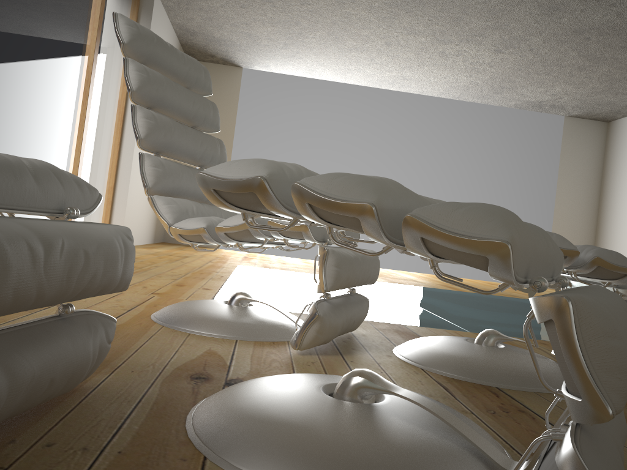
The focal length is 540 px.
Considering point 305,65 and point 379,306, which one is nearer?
point 379,306

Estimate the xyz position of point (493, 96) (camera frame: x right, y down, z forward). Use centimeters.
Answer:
(237, -162, 717)

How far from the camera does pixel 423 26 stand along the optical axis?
5.20 m

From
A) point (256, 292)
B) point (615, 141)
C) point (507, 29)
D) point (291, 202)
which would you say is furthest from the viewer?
point (615, 141)

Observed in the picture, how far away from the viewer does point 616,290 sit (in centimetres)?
150

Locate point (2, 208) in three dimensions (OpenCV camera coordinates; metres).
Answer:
(-0.43, -0.01, 0.75)

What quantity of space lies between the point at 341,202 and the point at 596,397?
33 centimetres

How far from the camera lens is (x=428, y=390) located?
1.27 metres

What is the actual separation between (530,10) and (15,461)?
4957 millimetres

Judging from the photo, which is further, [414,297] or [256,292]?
[414,297]

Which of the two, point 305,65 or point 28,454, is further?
point 305,65

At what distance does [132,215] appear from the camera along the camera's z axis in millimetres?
5332

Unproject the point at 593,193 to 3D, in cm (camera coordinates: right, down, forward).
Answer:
(396, -36, 770)

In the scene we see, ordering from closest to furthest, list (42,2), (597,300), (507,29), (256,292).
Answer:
(597,300) < (256,292) < (42,2) < (507,29)

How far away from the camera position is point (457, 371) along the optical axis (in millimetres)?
1446

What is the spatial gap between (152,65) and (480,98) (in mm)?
6211

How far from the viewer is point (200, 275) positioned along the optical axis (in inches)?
132

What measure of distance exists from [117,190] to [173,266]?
1.70 m

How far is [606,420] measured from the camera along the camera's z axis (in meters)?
0.50

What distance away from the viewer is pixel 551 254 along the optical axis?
2.88ft

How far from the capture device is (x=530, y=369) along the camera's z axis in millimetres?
1465

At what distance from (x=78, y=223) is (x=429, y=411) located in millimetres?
627

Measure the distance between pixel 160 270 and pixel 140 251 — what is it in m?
1.58
